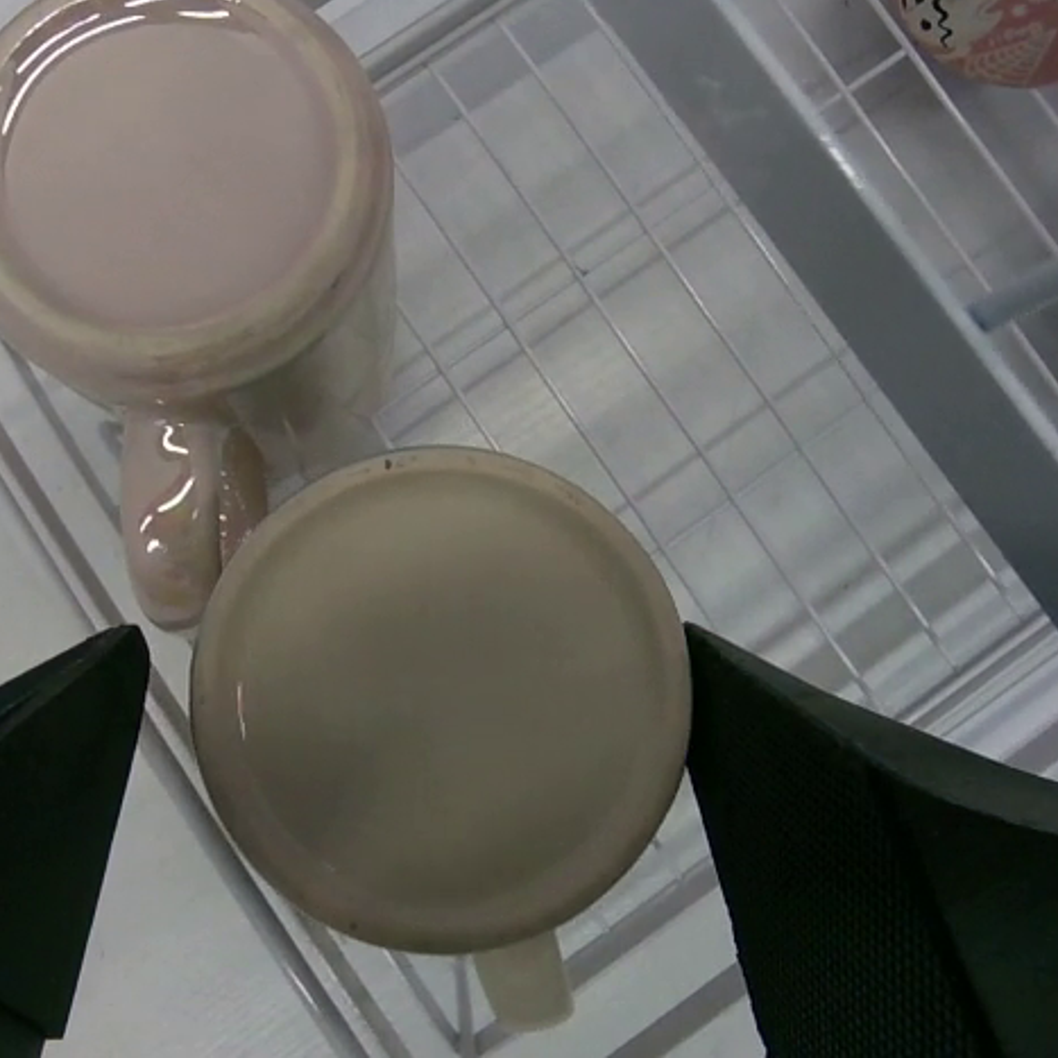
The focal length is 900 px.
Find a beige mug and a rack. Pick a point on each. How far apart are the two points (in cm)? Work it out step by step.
Beige mug: at (442, 683), depth ≈ 12.7 cm
Rack: at (653, 198), depth ≈ 32.2 cm
Offset in the image plane ≈ 16.4 cm
Depth offset = 32.2 - 12.7 = 19.5 cm
Distance = √(offset in the image plane² + depth offset²) = √(16.4² + 19.5²) = 25.5 cm
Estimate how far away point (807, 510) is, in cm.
31.3
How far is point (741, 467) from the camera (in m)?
0.314
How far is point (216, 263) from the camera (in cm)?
15.5
